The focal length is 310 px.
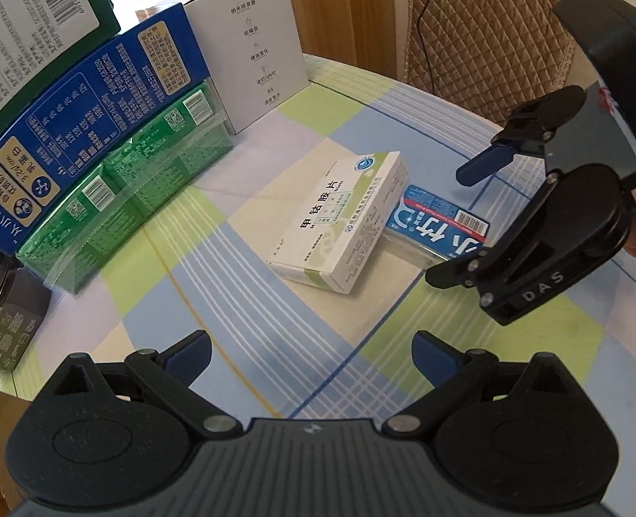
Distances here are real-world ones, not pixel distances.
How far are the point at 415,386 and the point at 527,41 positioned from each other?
714 millimetres

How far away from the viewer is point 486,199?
0.868ft

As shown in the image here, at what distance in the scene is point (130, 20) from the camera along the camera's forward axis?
18.2 cm

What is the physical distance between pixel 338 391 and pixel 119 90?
30.6 cm

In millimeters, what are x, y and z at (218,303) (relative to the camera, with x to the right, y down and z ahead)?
(-84, 38, 255)

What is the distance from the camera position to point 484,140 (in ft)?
0.99

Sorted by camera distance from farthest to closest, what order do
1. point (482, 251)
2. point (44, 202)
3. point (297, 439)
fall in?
point (44, 202)
point (482, 251)
point (297, 439)

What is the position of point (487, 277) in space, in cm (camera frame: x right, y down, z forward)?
(8.8, 1.0, 14.8)

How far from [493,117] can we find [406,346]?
2.353ft

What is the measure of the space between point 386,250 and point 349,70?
1.002 feet

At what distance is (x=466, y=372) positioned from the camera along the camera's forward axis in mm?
80

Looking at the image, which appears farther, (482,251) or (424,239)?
(424,239)

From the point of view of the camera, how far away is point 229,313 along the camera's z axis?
0.25 meters

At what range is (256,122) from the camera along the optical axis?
36.7 centimetres

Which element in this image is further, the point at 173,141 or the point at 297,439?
the point at 173,141

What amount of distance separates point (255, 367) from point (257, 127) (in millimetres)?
280

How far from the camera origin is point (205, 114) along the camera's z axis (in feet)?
0.94

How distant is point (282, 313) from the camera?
24.3cm

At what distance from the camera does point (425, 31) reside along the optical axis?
0.60 meters

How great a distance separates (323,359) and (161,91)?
0.28 metres

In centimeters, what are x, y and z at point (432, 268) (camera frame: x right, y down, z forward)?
(7.8, 0.7, 20.5)

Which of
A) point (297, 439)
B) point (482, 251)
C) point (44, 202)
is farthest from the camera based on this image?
point (44, 202)

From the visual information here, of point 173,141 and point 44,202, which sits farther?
point 173,141
